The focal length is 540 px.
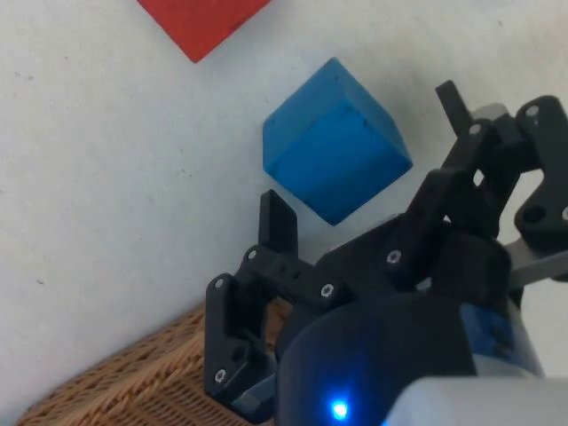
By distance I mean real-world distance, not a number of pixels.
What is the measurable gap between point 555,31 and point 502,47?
0.082 feet

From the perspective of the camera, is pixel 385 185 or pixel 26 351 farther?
pixel 26 351

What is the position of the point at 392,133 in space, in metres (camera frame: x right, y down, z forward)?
(0.050, -0.042, 0.253)

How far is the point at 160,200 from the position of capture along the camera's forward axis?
1.009 ft

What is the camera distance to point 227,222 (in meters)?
0.320

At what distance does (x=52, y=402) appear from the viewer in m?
0.387

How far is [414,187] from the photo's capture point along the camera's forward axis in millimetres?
312

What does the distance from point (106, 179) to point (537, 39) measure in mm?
231

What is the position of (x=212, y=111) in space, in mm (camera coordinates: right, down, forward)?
(-37, -57, 276)

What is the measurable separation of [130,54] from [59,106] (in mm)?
47

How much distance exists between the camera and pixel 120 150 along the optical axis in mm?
287

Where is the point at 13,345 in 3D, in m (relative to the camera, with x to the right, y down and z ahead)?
(-0.188, 0.085, 0.375)

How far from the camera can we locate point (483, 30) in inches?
10.17

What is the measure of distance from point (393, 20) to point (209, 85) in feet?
0.305

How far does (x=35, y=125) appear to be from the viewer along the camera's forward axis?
0.276 meters

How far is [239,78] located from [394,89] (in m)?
0.078

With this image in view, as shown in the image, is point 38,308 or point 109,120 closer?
point 109,120

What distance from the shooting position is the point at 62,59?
10.06 inches

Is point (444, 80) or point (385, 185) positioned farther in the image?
point (444, 80)

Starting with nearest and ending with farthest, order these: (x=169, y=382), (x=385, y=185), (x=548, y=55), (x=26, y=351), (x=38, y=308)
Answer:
(x=385, y=185) < (x=548, y=55) < (x=169, y=382) < (x=38, y=308) < (x=26, y=351)

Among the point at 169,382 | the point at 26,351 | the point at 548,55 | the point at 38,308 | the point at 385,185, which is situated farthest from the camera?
the point at 26,351

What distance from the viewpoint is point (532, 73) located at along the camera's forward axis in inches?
10.76
